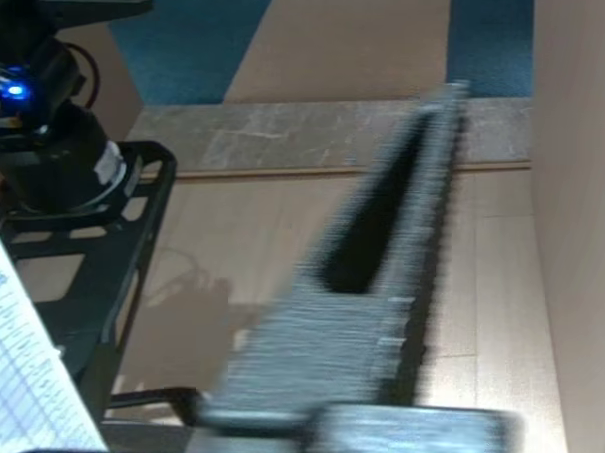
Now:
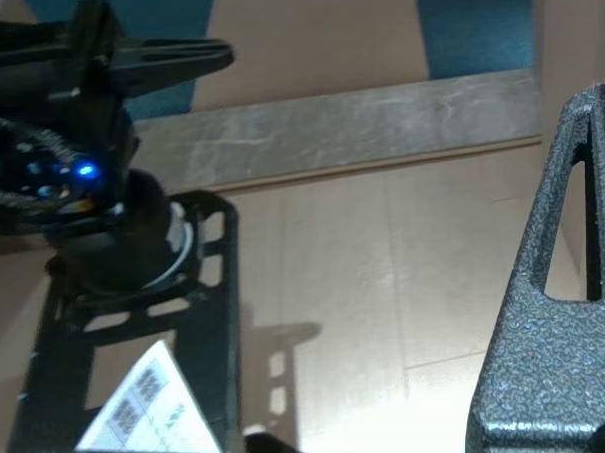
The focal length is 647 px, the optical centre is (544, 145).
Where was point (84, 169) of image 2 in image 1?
[13, 89]
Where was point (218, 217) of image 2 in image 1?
[157, 165]
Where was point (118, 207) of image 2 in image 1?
[43, 128]
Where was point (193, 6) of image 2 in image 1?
[248, 12]
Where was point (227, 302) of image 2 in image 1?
[139, 236]
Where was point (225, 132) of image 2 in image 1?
[247, 124]
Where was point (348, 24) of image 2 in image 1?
[381, 41]
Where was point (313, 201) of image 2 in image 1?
[311, 196]
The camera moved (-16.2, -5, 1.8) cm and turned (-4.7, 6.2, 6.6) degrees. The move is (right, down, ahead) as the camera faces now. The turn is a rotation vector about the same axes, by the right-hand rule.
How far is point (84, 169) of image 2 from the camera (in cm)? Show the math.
Match in image 1: (13, 89)
Lens distortion: small
Corrected for the turn = (13, 89) rotated by (4.7, -6.2, -6.6) degrees = (-127, 99)
Shift in x = -127 − 84 = -211 px
Pixels from centre = -127 − 544 = -671 px
Depth = (focal length × move right − pixels from centre × move ahead) / shift = (647 × (-16.2) − (-671) × 1.8) / (-211) = (-10481.4 − (-1207.8)) / (-211) = -9273.6 / (-211) = 44.0 cm
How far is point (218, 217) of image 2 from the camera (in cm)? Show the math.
Match in image 1: (157, 165)
Lens distortion: small
Corrected for the turn = (157, 165) rotated by (4.7, -6.2, -6.6) degrees = (58, 163)
Shift in x = 58 − 218 = -160 px
Pixels from centre = 58 − 544 = -486 px
Depth = (focal length × move right − pixels from centre × move ahead) / shift = (647 × (-16.2) − (-486) × 1.8) / (-160) = (-10481.4 − (-874.8)) / (-160) = -9606.6 / (-160) = 60.0 cm
